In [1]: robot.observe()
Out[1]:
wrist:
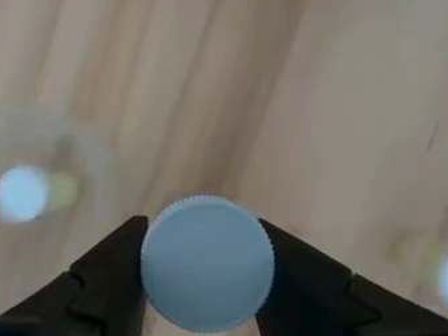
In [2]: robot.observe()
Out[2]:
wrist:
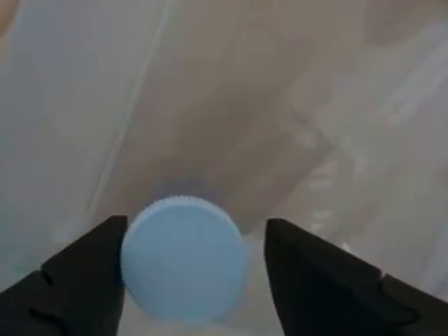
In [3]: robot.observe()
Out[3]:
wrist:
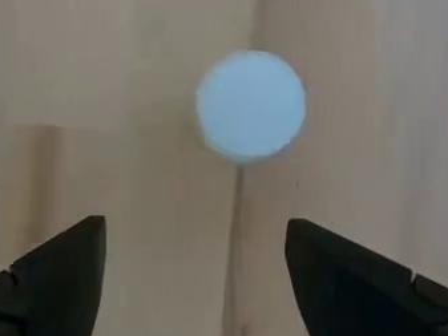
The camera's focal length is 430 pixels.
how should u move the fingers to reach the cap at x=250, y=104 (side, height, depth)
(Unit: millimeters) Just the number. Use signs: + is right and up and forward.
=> [+11, +33, +12]
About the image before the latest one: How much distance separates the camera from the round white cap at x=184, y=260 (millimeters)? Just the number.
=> 86
